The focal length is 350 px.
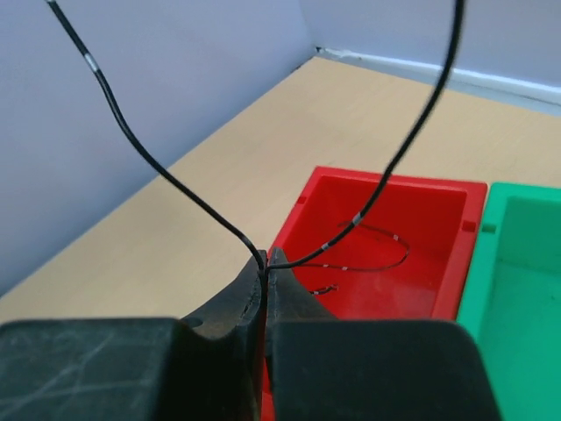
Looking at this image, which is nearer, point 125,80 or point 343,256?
point 343,256

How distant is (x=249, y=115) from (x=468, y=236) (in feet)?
1.31

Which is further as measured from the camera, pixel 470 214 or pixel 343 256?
pixel 343 256

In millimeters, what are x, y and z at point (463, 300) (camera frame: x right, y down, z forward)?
(88, 43, 168)

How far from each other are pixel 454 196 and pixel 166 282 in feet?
0.94

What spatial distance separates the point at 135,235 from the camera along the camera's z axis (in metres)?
0.44

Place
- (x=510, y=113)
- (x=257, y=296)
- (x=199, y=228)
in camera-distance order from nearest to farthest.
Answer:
(x=257, y=296), (x=510, y=113), (x=199, y=228)

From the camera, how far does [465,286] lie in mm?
174

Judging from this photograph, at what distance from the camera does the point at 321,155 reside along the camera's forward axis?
0.40 m

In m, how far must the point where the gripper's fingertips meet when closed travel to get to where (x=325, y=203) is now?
0.12

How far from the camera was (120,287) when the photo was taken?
387 millimetres

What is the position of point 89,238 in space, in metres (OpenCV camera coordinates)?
(-0.267, 0.035, 0.478)

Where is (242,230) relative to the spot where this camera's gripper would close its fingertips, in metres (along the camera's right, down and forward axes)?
(-0.037, -0.001, 0.222)

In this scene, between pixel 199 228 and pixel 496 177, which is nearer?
pixel 496 177

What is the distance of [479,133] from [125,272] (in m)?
0.41

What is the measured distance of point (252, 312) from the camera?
3.19 inches

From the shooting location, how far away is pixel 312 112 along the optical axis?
0.46m

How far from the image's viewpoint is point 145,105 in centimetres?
49.9

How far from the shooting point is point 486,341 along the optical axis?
218 millimetres

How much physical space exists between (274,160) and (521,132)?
0.836 ft

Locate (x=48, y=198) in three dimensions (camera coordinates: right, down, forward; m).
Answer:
(-0.332, -0.020, 0.487)

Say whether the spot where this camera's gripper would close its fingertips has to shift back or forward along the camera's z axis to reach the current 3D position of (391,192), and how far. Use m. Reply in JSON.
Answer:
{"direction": "forward", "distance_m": 0.085}

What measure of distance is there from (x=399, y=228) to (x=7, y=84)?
469 mm

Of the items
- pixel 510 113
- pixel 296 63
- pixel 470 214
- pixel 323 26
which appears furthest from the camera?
pixel 296 63

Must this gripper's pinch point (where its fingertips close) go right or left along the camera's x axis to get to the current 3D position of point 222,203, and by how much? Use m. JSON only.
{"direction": "left", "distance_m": 0.066}

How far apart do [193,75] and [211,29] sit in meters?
0.07

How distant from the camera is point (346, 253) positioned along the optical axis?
0.30m
